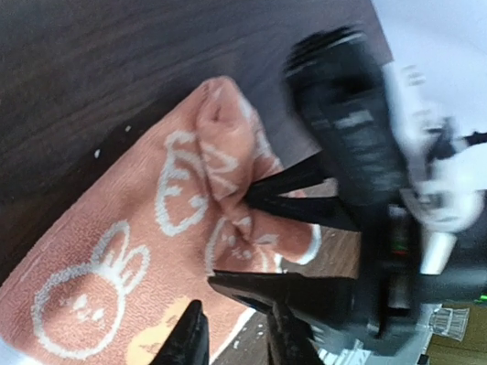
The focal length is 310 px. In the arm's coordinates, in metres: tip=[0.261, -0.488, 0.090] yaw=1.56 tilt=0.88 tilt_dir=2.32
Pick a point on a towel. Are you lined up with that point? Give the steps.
Towel: pixel (103, 286)
Going straight down, the gripper lands at: (151, 273)
Gap right in the picture ≈ -0.027 m
Gap up in the picture ≈ -0.002 m
Picture right, in the arm's axes = (cos(yaw), sin(yaw)) = (cos(1.56), sin(1.56)) = (0.011, 1.000)
Picture up, in the arm's axes = (-sin(yaw), cos(yaw)) = (-1.000, 0.011)
Move = gap right * picture right + gap up * picture up = -0.027 * (0.011, 1.000) + (-0.002) * (-1.000, 0.011) = (0.002, -0.027) m
New position = tip + move = (0.261, -0.488) + (0.002, -0.027) = (0.263, -0.515) m
Distance to move = sqrt(0.002^2 + (-0.027)^2) = 0.027 m
Lined up (within 0.02 m)? 0.027 >= 0.02, so no
